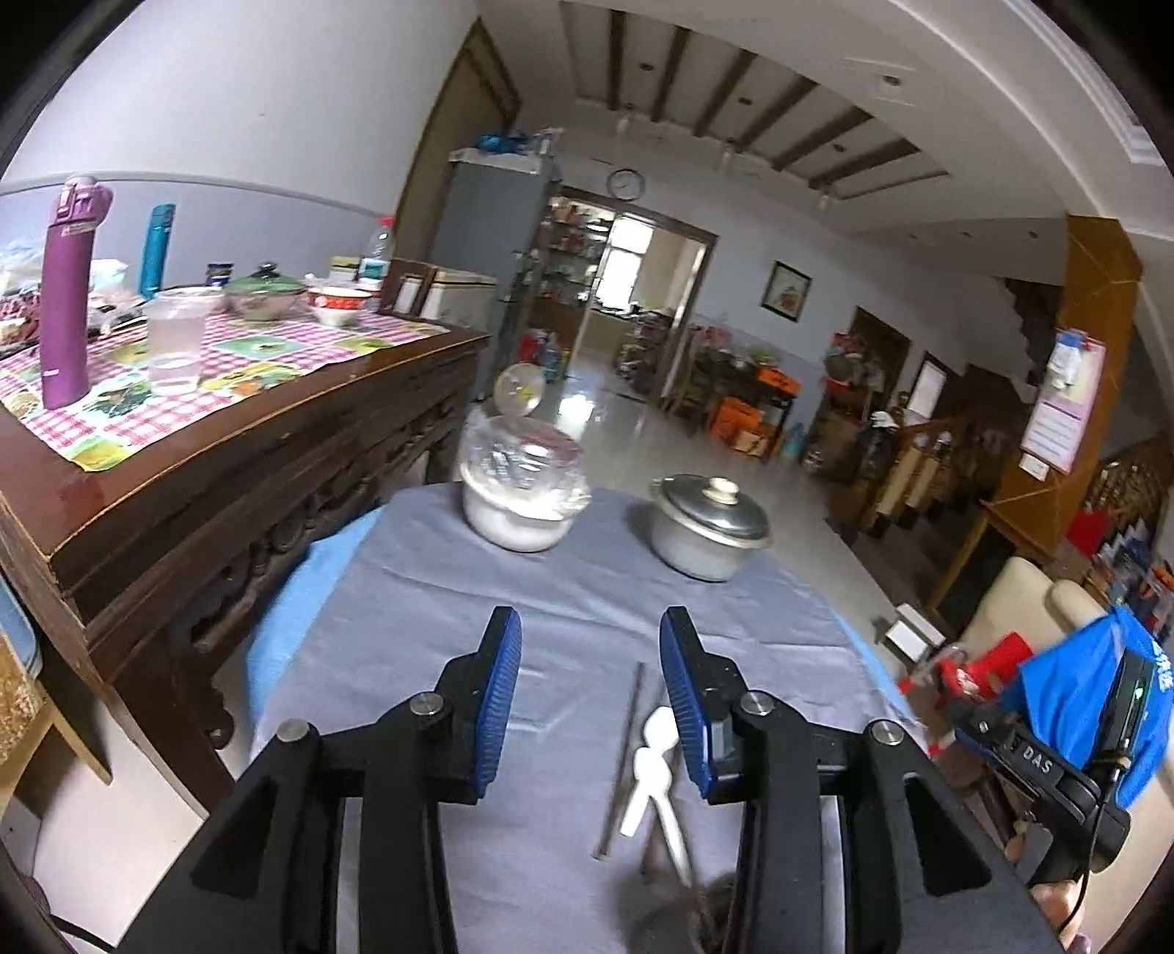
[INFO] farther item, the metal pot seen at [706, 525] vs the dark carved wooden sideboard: The metal pot.
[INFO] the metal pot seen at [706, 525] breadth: 20 cm.
